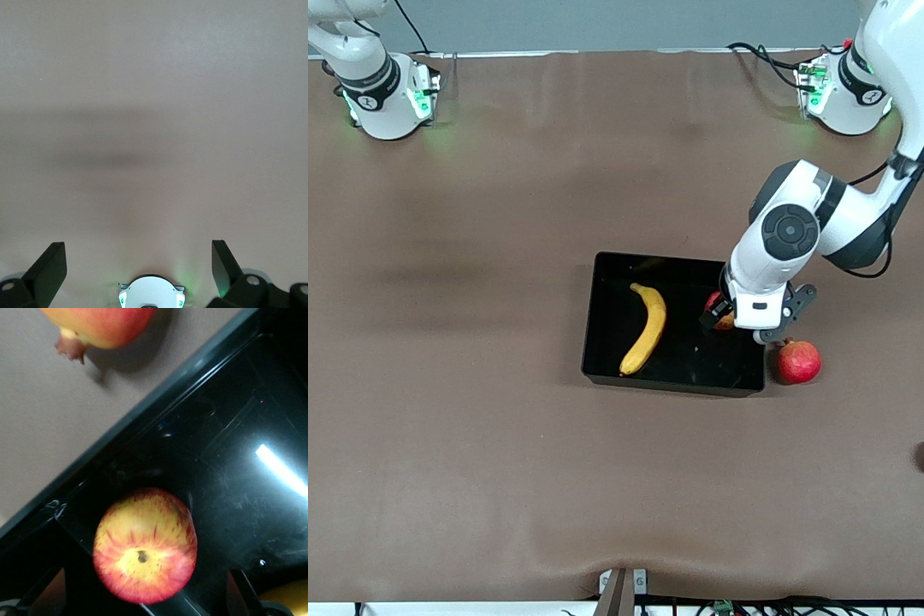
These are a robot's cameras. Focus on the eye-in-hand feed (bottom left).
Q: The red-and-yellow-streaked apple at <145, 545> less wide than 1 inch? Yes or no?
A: no
